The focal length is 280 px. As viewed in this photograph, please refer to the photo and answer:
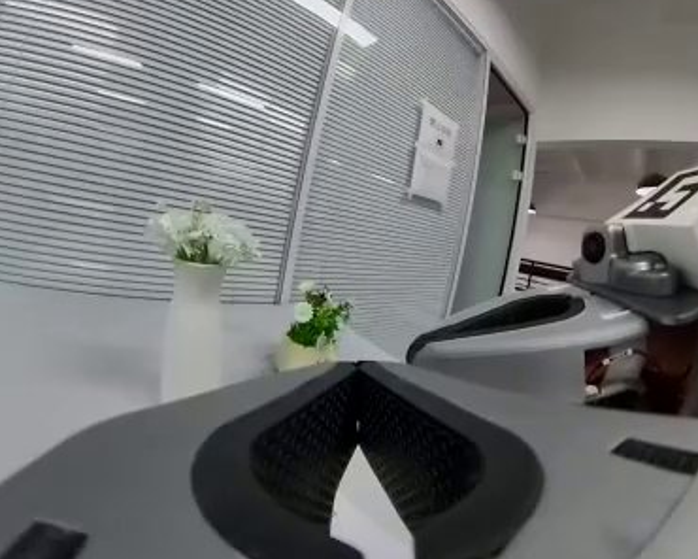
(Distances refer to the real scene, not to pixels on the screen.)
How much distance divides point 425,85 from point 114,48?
132.0 centimetres

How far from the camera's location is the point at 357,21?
0.867m

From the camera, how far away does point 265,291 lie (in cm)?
98.6

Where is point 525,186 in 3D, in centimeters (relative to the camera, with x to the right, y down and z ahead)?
(157.9, -77.6, 217.9)

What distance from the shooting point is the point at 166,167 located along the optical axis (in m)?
0.684

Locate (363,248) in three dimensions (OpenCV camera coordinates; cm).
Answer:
(6.1, -13.2, 121.8)

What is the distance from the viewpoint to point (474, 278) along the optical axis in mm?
2403

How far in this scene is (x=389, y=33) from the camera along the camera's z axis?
97.4 centimetres

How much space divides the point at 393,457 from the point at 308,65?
43.31 inches

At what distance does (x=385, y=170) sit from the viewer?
1180 millimetres

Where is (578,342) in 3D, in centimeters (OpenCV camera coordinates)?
(8.5, 2.8, 9.1)

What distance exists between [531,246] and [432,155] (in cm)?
399.4

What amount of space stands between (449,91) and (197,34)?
1.310m

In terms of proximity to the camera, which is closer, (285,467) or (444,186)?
(285,467)

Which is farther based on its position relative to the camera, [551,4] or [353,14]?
[551,4]

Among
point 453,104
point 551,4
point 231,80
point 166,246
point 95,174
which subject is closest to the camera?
point 166,246

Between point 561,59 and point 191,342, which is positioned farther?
point 561,59

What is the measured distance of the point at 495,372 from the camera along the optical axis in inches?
4.30

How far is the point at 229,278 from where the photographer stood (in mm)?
895

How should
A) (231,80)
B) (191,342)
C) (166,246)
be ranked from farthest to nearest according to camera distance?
(231,80)
(191,342)
(166,246)

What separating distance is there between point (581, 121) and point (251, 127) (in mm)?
2746

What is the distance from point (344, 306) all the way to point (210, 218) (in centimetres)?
33.3

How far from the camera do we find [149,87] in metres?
0.576
